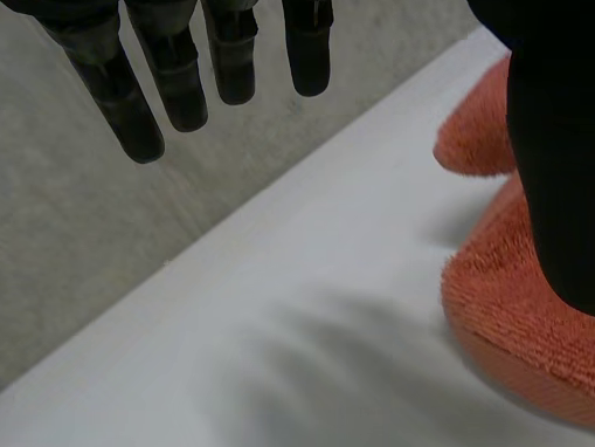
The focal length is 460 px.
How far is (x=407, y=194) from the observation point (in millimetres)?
339

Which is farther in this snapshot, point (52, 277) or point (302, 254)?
point (52, 277)

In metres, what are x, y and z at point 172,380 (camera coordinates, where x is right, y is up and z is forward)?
(-0.079, -0.100, 0.289)

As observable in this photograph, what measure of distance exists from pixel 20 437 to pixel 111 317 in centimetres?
16.5

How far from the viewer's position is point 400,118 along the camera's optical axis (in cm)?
55.1

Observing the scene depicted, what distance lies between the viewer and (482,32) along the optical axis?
0.76 metres

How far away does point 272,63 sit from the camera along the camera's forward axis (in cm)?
63.0

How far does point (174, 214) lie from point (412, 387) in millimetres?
451

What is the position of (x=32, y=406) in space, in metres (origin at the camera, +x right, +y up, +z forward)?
(-0.229, -0.158, 0.395)

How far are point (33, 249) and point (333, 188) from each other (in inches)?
13.01

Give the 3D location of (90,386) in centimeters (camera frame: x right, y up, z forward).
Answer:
(-16.1, -12.8, 35.7)

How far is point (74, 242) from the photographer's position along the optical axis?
523mm

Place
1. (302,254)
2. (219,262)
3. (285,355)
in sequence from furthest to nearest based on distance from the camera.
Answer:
(219,262)
(302,254)
(285,355)

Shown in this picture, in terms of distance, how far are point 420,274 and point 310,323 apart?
0.07 meters

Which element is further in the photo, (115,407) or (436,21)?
(436,21)

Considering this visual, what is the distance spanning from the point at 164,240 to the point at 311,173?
0.20 meters

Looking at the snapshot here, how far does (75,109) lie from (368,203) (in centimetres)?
35.4

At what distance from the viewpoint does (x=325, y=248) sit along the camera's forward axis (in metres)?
0.34

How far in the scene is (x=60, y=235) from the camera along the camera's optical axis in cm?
51.7

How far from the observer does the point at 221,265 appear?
440 millimetres

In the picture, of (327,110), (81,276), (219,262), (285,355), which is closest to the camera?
(285,355)

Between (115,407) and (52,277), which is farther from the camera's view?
(52,277)

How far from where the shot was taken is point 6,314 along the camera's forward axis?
49.5 cm
